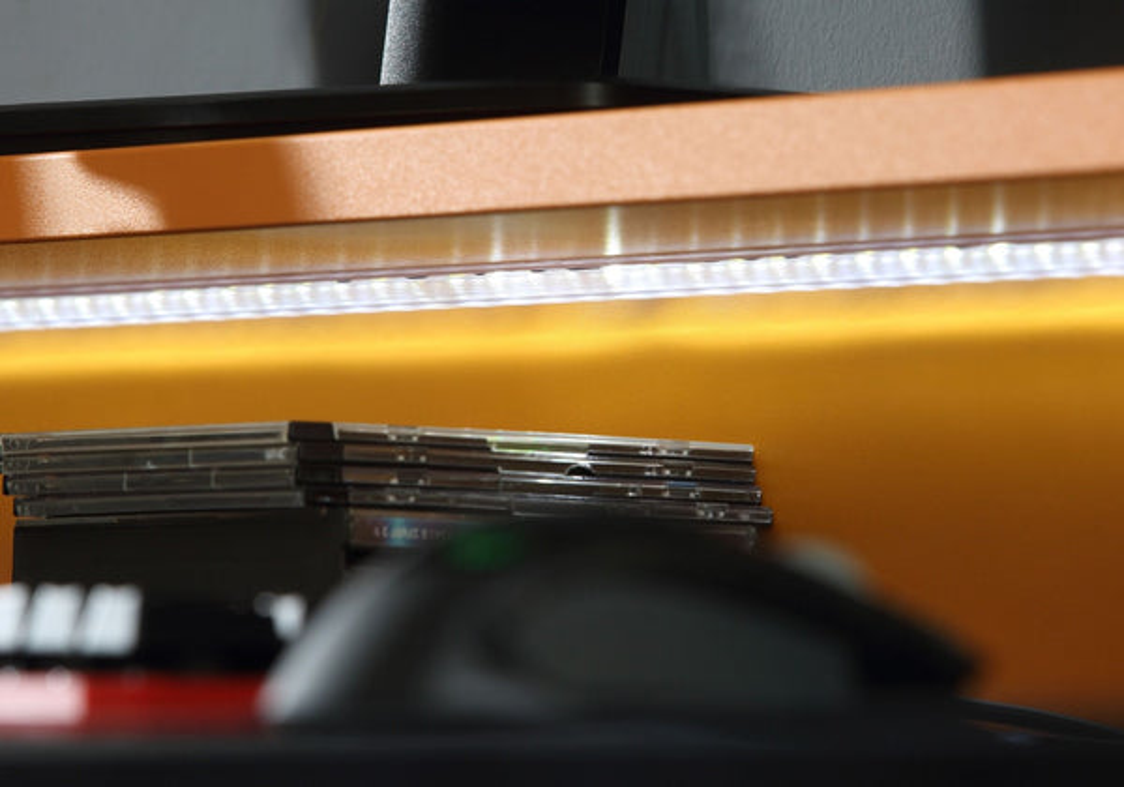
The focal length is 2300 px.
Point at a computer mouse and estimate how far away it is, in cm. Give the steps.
Pixel: (592, 632)
Endpoints: (283, 654), (958, 649)
Apparent size = sqrt((958 - 283)**2 + (654 - 649)**2) = 675 px
Real size ~ 11.2 cm
Distance = focal length * real size / apparent size = 2300 * 11.2 / 675 = 38.2 cm
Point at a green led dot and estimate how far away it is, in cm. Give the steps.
Pixel: (486, 549)
Endpoints: (446, 553), (525, 546)
Apparent size = sqrt((525 - 446)**2 + (553 - 546)**2) = 79 px
Real size ~ 1.4 cm
Distance = focal length * real size / apparent size = 2300 * 1.4 / 79 = 40.8 cm
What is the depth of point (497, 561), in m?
0.392
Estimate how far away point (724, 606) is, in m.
0.394
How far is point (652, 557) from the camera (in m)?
0.397
